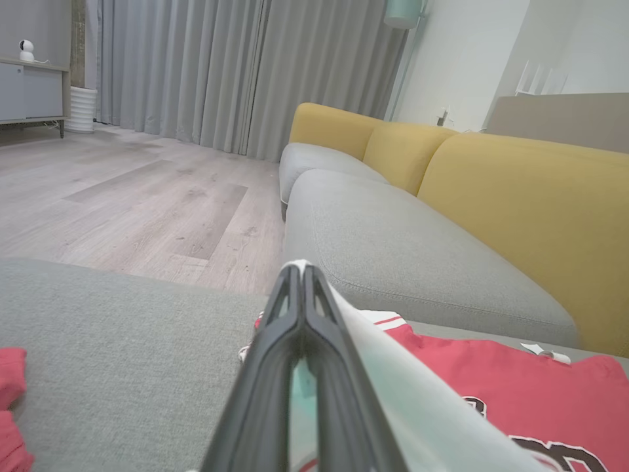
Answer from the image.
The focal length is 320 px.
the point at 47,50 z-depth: 2.3 m
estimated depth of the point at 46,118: 2.1 m
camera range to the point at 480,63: 1.9 m
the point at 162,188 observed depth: 1.8 m
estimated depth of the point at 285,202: 1.8 m
